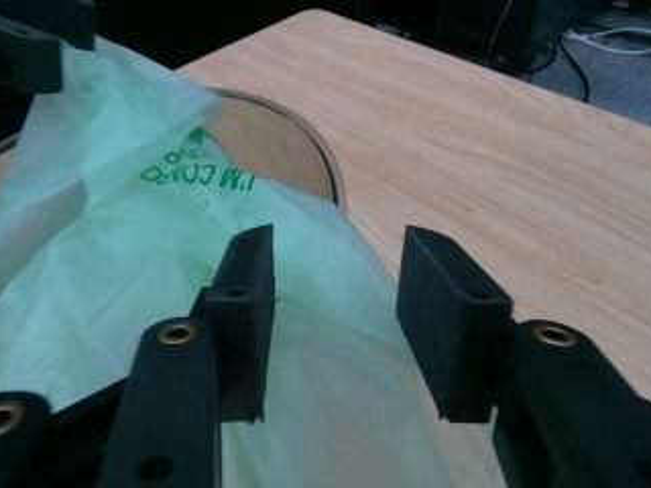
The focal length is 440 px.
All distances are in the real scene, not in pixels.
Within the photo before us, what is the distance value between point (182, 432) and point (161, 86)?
0.171 metres

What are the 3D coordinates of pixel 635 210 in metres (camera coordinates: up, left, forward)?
(0.025, -0.231, 0.345)

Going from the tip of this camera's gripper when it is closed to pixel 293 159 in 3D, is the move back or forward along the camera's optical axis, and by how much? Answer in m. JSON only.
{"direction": "forward", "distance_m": 0.077}

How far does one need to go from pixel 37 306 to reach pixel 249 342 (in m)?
0.080

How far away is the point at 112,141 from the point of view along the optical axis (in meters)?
0.163

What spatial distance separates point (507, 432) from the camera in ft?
0.234

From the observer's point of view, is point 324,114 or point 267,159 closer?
point 267,159

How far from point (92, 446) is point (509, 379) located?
0.209 ft

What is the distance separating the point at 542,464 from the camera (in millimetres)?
65

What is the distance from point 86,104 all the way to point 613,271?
1.083 ft

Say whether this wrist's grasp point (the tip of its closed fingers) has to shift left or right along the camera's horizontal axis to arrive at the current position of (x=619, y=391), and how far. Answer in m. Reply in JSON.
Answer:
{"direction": "right", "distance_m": 0.036}

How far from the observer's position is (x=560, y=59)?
1.666 m

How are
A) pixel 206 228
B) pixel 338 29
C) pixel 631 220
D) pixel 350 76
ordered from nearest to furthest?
pixel 206 228 < pixel 631 220 < pixel 350 76 < pixel 338 29

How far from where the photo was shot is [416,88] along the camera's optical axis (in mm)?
481

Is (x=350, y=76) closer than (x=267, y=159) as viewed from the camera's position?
No

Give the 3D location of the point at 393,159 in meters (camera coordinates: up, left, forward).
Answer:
(0.076, -0.061, 0.405)

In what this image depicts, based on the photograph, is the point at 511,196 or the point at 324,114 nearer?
the point at 511,196

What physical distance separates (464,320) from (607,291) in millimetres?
278

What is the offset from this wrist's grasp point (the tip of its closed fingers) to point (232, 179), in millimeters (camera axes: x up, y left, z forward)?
(29, 34, 44)

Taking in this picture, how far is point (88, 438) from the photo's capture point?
0.195 feet

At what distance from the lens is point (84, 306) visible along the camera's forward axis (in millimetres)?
118

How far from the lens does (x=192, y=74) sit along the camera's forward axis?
54.5 cm

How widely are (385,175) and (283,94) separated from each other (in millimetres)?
180

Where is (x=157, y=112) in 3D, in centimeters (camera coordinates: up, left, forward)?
(5.3, 6.8, 17.4)

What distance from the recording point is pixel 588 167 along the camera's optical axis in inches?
14.96

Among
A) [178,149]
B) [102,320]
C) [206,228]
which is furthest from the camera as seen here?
[178,149]

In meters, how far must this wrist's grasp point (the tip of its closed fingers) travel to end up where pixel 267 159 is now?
0.104
